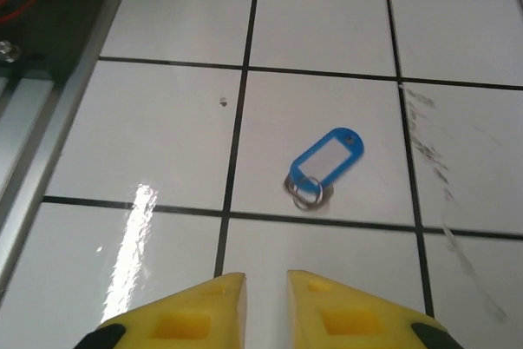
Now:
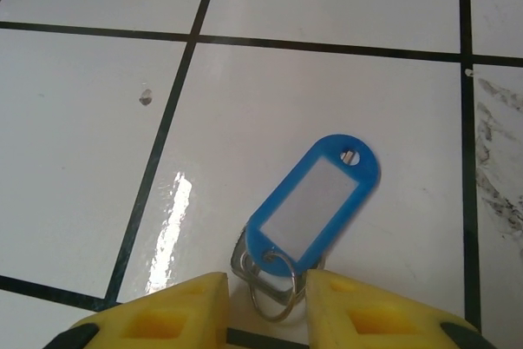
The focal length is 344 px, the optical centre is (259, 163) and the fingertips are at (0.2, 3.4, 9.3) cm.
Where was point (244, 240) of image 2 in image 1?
[290, 174]
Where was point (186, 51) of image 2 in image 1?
[242, 75]
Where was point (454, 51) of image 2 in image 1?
[393, 75]
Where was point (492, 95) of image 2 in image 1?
[413, 97]
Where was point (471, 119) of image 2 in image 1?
[404, 109]
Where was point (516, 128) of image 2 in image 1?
[426, 113]
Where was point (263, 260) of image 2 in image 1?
[299, 182]
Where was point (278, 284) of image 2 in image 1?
[309, 194]
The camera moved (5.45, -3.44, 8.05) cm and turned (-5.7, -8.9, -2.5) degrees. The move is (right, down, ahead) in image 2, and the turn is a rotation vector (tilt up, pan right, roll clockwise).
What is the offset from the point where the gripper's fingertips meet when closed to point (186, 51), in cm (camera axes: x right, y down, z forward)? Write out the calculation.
Match in image 1: (242, 75)
Lens distortion: small
With the camera's turn undone = (242, 75) rotated by (5.7, 8.9, 2.5) degrees = (301, 37)
Shift in x = 301 - 186 = 115 px
Pixels from centre = 301 - 259 = 42 px
Depth = (focal length · move right - pixels from centre · move ahead) / shift = (344 · 5.45 - 42 · 8.05) / 115 = (1874.8 - 338.1) / 115 = 1536.7 / 115 = 13.4 cm
Right of the camera = (x - centre x) · depth / focal length = (186 - 259) · 13.4 / 344 = -2.8 cm
Down from the camera = (y - centre y) · depth / focal length = (51 - 163) · 13.4 / 344 = -4.4 cm
From the fingertips = (right, down, depth) - fingertips = (-2.8, -4.4, 13.4) - (0.2, 3.4, 9.3) = (-3.0, -7.8, 4.1) cm
Between the fingers? no
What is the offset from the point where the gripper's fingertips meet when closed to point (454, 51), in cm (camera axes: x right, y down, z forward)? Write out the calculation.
Match in image 1: (393, 75)
Lens distortion: small, but the parallax is too slight for a reliable depth
Estimated depth ≈ 11.9 cm
Right of the camera = (x - centre x) · depth / focal length = (454 - 259) · 11.9 / 344 = 6.7 cm
Down from the camera = (y - centre y) · depth / focal length = (51 - 163) · 11.9 / 344 = -3.9 cm
From the fingertips = (right, down, depth) - fingertips = (6.7, -3.9, 11.9) - (0.2, 3.4, 9.3) = (6.5, -7.3, 2.6) cm
Between the fingers? no
